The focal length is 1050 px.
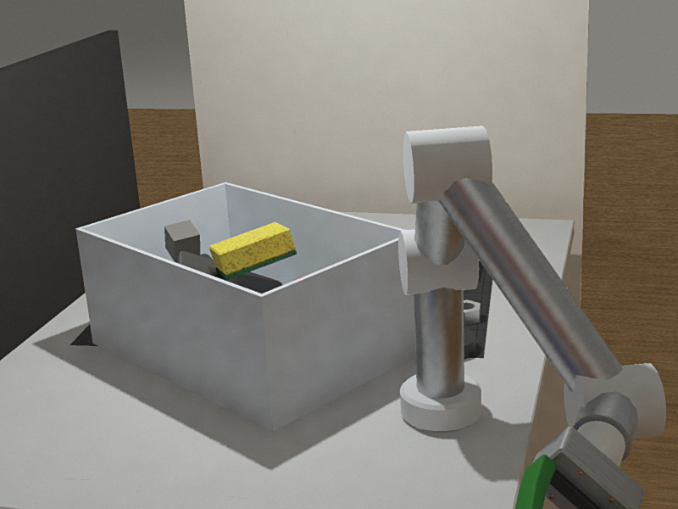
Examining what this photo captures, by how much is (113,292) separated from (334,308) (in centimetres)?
32.5

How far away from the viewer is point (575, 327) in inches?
39.92

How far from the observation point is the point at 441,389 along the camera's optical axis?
1199 millimetres

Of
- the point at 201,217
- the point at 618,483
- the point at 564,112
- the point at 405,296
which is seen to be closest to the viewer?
the point at 618,483

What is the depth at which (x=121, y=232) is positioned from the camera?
1464 millimetres

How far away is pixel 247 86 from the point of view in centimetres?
201.6

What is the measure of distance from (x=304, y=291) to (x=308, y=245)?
279 mm

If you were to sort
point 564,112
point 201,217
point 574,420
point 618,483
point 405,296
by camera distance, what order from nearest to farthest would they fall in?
point 618,483, point 574,420, point 405,296, point 201,217, point 564,112

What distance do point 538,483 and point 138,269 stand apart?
65.4 centimetres

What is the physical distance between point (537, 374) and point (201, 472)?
0.444m

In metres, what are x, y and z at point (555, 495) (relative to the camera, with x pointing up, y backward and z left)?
(-0.207, -0.902, -0.186)

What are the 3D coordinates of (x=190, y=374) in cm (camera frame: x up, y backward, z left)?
(-15.0, -131.4, 18.6)

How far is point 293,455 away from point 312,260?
0.381m

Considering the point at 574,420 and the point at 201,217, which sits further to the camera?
the point at 201,217

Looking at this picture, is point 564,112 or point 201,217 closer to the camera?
point 201,217

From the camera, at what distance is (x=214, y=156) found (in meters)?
2.087

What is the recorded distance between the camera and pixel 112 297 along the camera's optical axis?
1.399 meters

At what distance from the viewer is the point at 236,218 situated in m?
1.583

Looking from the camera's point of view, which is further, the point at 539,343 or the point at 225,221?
the point at 225,221

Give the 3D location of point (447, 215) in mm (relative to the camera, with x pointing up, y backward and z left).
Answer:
(40, -1080, -112)

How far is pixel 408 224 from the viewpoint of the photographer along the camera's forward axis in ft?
6.170

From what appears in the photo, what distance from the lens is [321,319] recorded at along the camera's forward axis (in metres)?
1.238

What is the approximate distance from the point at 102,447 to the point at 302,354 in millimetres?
252
